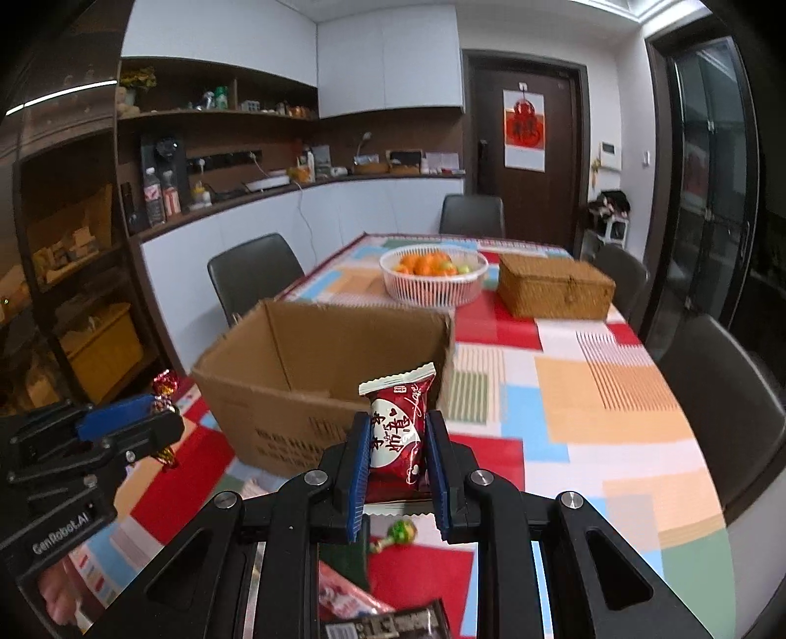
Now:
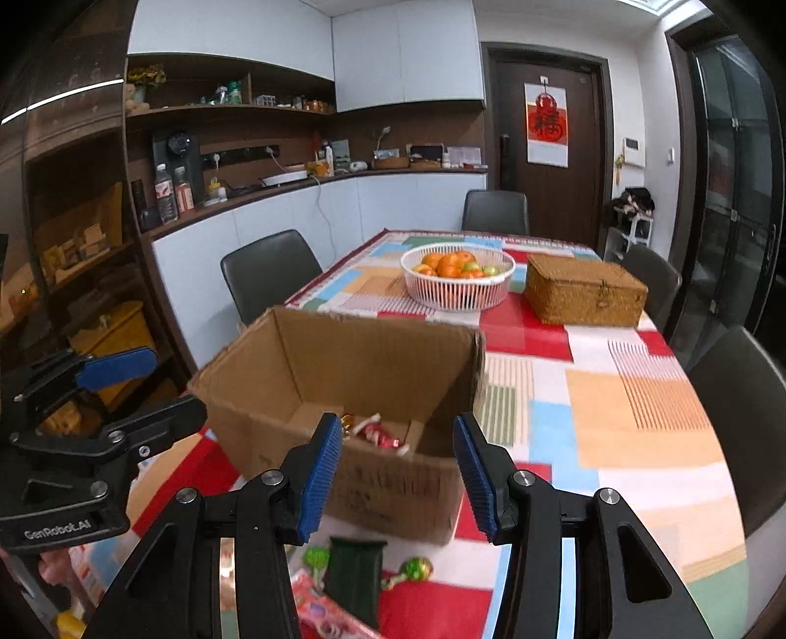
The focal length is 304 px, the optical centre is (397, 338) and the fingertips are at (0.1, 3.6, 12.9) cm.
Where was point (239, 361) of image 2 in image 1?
[236, 346]
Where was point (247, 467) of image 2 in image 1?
[244, 442]
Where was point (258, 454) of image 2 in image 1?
[254, 428]
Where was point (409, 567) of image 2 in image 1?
[395, 530]
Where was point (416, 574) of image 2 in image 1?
[401, 536]
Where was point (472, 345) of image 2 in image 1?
[443, 326]
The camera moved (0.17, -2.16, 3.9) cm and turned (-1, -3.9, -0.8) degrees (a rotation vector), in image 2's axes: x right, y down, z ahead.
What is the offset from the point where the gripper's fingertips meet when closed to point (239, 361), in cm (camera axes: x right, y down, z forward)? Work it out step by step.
Match in image 1: (236, 346)
Lens distortion: too large to triangulate
Estimated depth: about 27.8 cm
Right of the camera: about -16.0 cm
Down from the camera: about 2.3 cm
Offset = (right, down, depth) - fingertips = (-16.0, 2.3, 27.8) - (0.1, 3.6, 12.9) = (-16.1, -1.3, 14.9) cm
Between the fingers? no
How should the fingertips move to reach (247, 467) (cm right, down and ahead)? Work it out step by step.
Match in image 1: (244, 442)
Lens distortion: too large to triangulate
Estimated depth: about 25.7 cm
Right of the camera: about -15.0 cm
Down from the camera: about 12.9 cm
Offset = (right, down, depth) - fingertips = (-15.0, 12.9, 25.7) - (0.1, 3.6, 12.9) = (-15.1, 9.3, 12.8) cm
Between the fingers? no
